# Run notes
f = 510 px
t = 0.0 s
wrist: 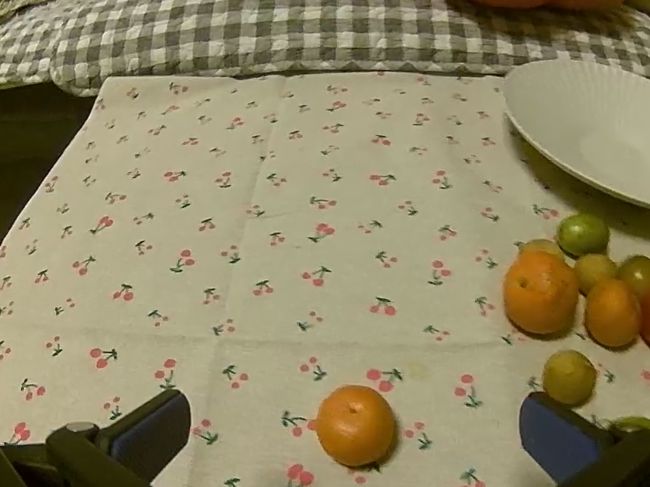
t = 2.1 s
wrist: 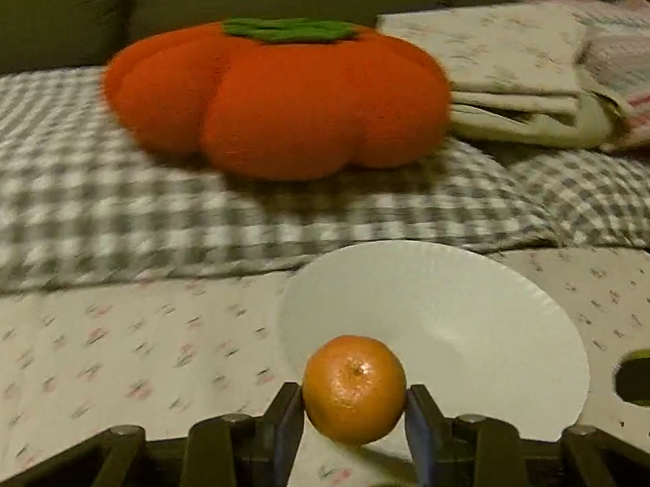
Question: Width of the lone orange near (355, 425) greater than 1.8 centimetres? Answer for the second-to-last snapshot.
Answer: yes

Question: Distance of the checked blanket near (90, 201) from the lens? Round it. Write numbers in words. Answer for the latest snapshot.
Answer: thirty-eight centimetres

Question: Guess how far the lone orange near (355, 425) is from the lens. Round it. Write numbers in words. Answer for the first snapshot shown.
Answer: twenty-one centimetres

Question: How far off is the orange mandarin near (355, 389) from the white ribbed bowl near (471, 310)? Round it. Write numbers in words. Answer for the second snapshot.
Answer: twenty-six centimetres

